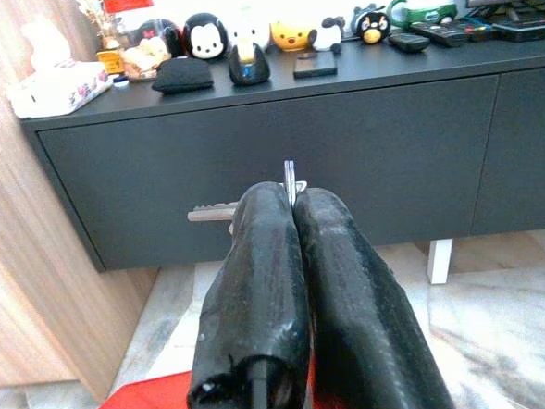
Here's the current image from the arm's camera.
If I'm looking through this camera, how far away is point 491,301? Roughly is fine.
I'd say 88 cm.

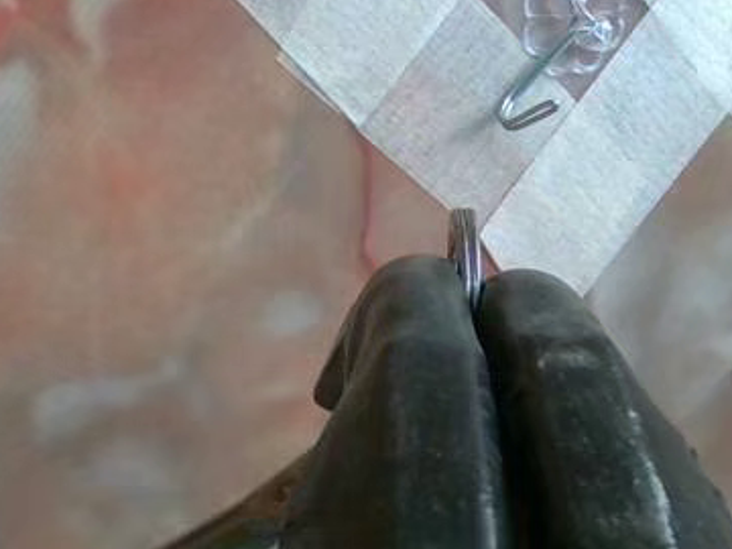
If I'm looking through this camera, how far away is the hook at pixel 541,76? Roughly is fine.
I'd say 17 cm.

